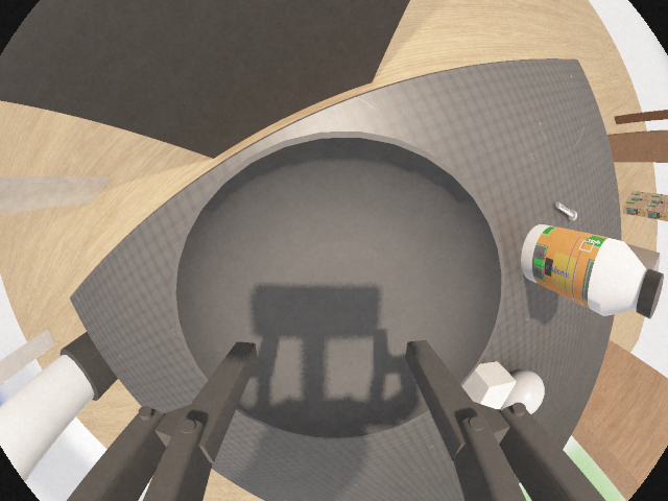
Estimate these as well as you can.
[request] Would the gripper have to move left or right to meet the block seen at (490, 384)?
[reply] right
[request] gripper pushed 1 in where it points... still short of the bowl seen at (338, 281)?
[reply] yes
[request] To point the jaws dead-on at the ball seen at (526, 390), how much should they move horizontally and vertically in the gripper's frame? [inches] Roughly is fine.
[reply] 8 in to the right / 4 in down
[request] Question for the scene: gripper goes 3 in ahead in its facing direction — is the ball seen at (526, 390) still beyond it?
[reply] no
